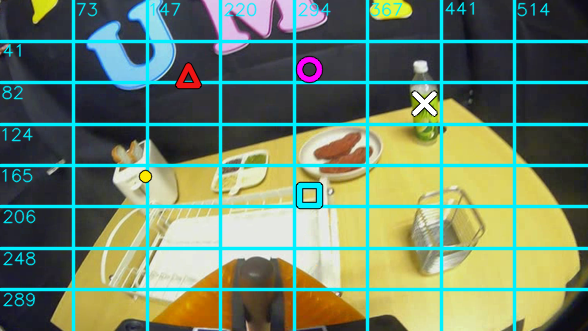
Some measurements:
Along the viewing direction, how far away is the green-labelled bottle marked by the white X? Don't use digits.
nineteen inches
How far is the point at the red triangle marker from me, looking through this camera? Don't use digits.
twenty-seven inches
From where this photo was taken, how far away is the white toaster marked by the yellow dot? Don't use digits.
twenty-two inches
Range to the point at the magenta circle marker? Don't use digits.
twenty-eight inches
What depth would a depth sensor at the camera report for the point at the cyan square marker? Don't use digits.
twenty inches
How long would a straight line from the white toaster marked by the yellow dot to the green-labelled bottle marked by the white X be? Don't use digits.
twenty-seven inches
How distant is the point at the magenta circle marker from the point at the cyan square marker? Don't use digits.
eighteen inches
